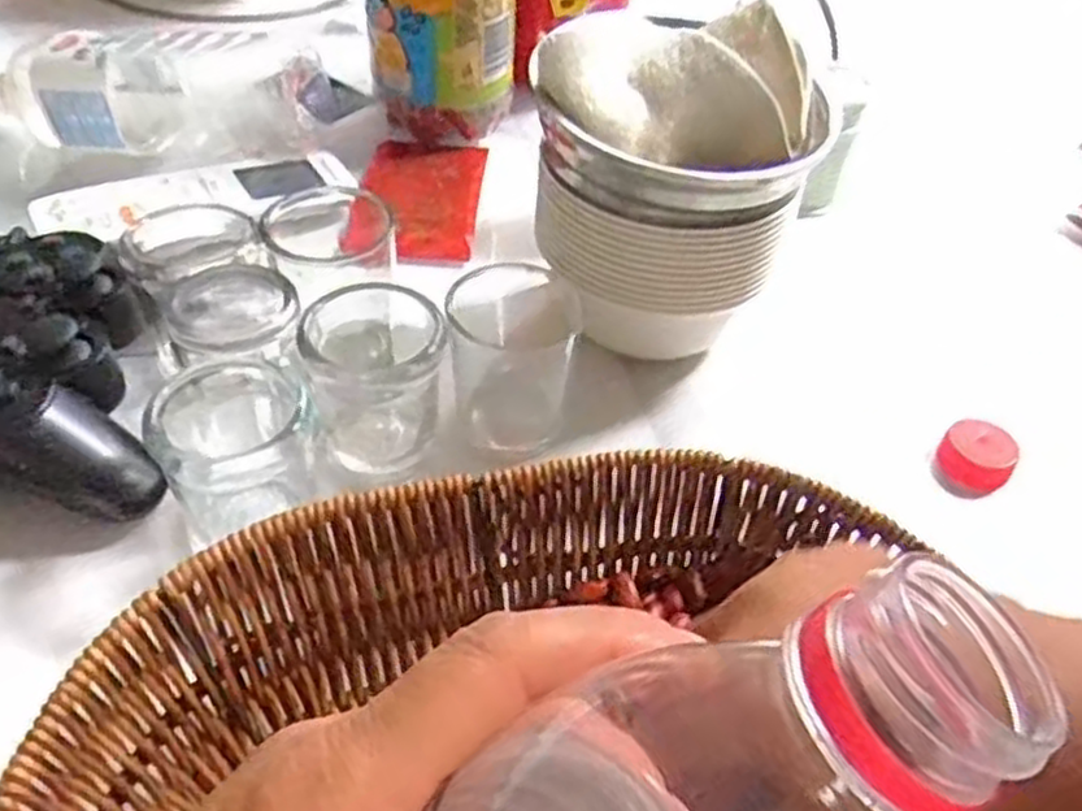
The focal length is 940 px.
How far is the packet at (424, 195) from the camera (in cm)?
54.6
